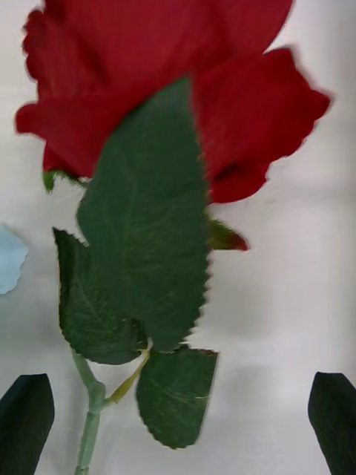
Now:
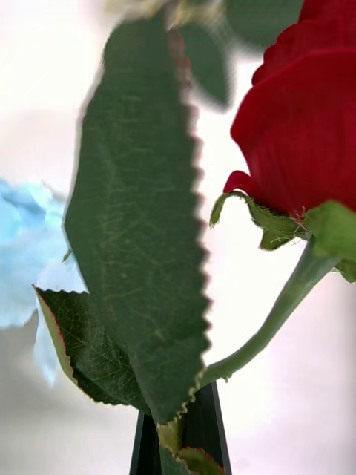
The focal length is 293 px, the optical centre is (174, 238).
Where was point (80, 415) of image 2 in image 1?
out of view
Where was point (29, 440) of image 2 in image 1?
out of view
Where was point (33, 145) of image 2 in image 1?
out of view
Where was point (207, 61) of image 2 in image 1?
out of view
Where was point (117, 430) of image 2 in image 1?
out of view
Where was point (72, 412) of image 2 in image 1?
out of view
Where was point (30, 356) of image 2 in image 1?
out of view
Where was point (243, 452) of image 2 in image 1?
out of view
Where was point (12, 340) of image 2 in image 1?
out of view
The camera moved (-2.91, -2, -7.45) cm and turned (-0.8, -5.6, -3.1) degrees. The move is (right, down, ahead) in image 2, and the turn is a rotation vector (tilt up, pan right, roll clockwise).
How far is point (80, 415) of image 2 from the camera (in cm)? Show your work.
In image 1: out of view, so can't triangulate
Estimated depth ≈ 22.6 cm
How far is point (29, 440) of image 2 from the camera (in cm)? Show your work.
In image 1: out of view, so can't triangulate
Estimated depth ≈ 23.5 cm
